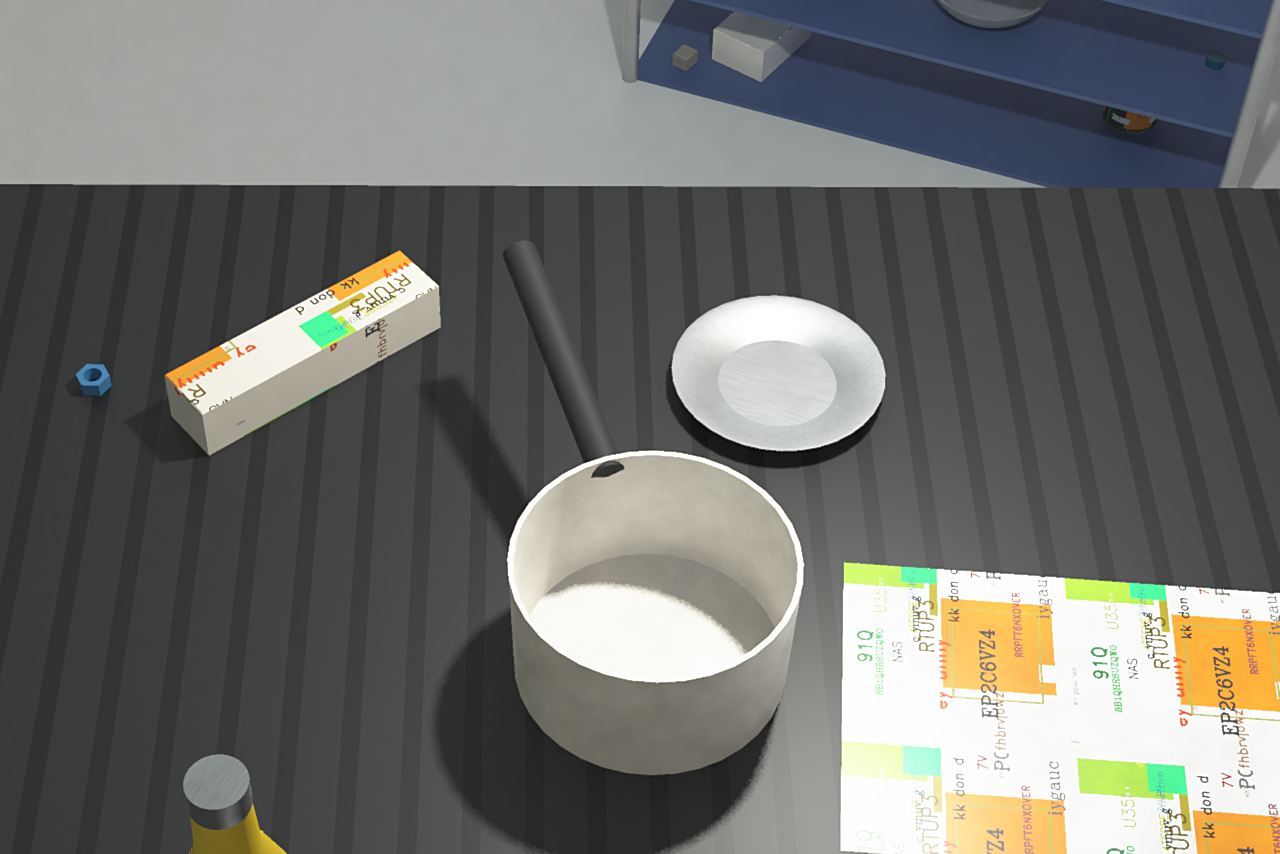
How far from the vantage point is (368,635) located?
4.621ft

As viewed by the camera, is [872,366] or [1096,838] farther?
[872,366]

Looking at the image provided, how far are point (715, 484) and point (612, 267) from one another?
28.7 centimetres

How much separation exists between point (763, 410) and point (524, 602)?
0.238m

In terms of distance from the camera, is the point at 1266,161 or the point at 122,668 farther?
the point at 1266,161

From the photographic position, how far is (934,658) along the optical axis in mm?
1409

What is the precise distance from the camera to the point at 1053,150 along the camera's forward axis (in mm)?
2797

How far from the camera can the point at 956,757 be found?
1.361m

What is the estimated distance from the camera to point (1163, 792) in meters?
1.349

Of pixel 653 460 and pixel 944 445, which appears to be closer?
pixel 653 460

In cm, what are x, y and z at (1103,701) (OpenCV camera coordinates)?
(27.8, 16.5, 139.1)

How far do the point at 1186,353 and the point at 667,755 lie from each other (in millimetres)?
503

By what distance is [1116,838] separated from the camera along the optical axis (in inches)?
52.24

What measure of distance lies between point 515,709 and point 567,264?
382 mm

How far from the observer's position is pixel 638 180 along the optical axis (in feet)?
9.016

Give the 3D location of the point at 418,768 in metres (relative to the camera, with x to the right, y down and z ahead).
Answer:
(-0.129, 0.198, 1.345)

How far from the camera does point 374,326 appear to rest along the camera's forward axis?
153.6cm
